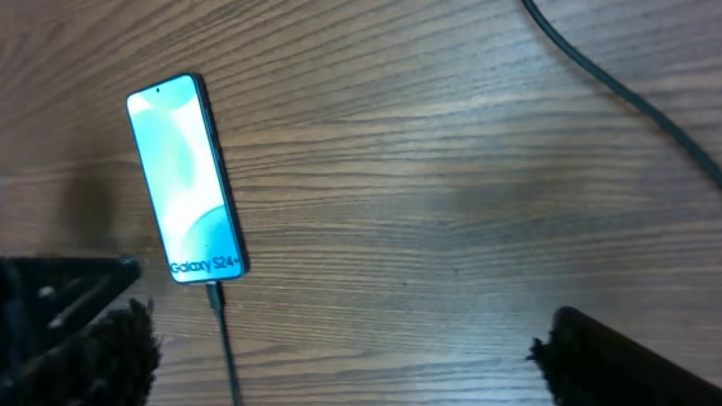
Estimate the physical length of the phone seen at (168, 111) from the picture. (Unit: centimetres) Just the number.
15.9
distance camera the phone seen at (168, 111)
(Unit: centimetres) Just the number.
31.7
